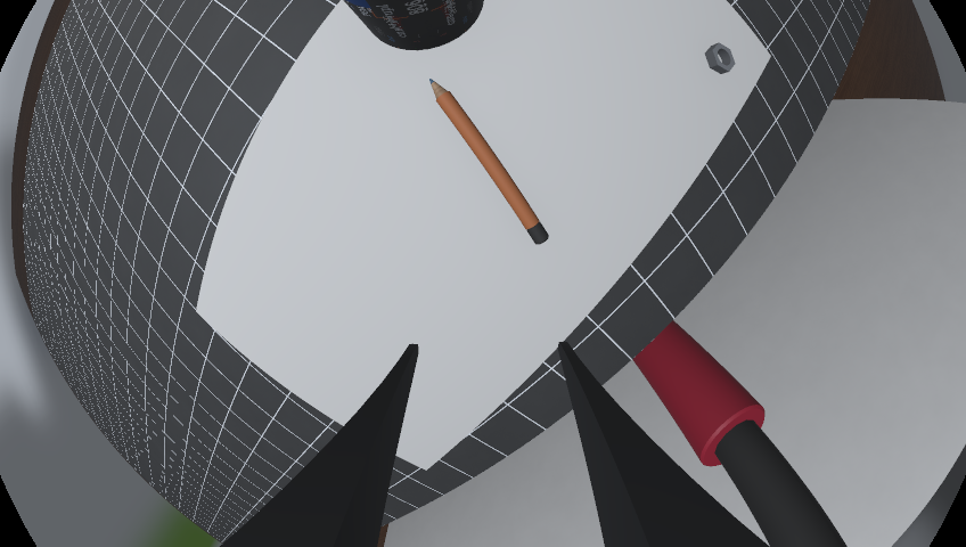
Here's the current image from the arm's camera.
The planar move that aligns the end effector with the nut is 6.6 inches to the right and 6.9 inches up.
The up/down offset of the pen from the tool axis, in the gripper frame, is 3.1 inches up.
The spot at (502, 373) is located 3.5 inches from the end effector's fingertips.
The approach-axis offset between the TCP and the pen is 2.3 inches.
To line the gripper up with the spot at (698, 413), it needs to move 8.8 inches to the right.
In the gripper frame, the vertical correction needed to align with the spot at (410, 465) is 6.9 inches down.
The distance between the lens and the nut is 5.9 inches.
